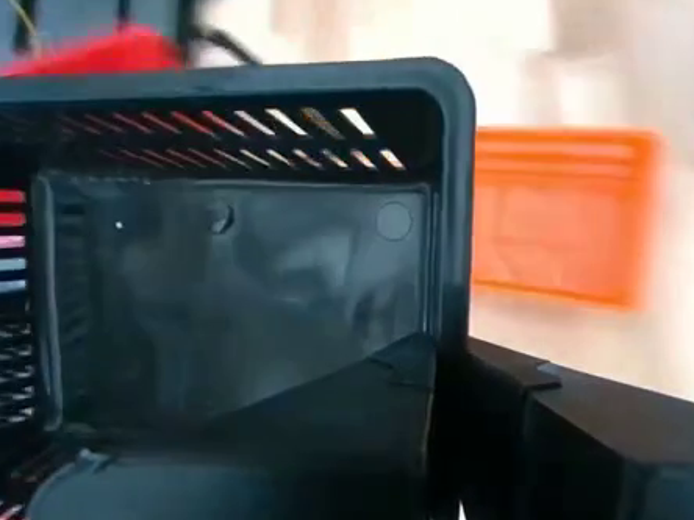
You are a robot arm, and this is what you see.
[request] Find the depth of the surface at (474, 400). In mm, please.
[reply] 78 millimetres
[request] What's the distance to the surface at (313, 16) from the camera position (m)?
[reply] 0.502 metres
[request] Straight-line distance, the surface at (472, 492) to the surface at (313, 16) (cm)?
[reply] 50.7 centimetres
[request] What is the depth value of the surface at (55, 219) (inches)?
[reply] 9.0 inches
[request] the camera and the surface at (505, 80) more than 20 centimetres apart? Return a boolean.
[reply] true
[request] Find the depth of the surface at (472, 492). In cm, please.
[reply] 7.9 centimetres
